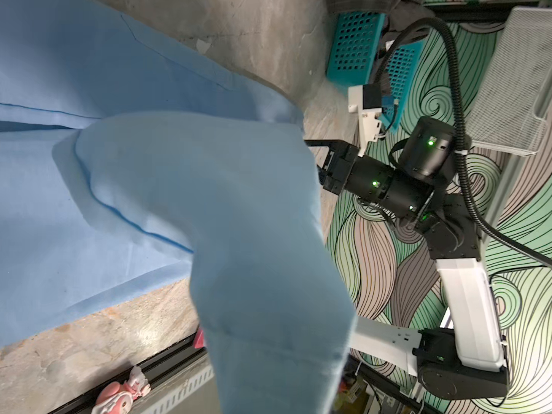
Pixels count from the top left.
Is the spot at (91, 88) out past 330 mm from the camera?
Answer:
no
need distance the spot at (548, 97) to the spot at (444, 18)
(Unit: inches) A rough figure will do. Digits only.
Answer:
12
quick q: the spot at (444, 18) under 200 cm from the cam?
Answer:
yes
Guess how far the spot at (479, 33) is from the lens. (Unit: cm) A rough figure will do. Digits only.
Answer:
64
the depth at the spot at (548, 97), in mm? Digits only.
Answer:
544
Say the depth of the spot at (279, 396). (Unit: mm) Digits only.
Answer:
81
